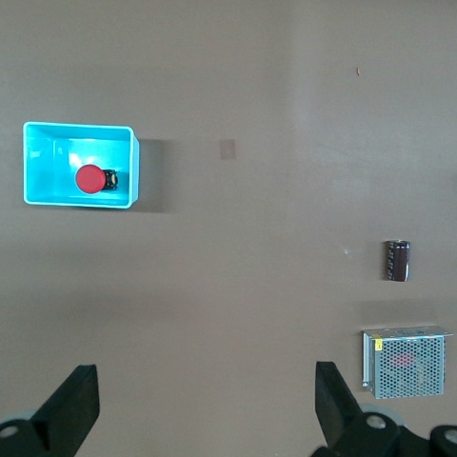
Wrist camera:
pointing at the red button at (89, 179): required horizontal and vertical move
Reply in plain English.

17.7 centimetres to the left and 10.4 centimetres up in the gripper frame.

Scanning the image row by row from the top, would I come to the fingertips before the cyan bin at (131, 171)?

No.

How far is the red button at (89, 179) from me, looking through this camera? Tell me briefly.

That's 48.3 centimetres.

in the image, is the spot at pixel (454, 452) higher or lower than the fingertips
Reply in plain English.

In the image, the spot at pixel (454, 452) appears lower than the fingertips.

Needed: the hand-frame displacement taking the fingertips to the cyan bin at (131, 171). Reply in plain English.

12.7 centimetres to the left, 11.5 centimetres up and 35.0 centimetres forward, relative to the hand.

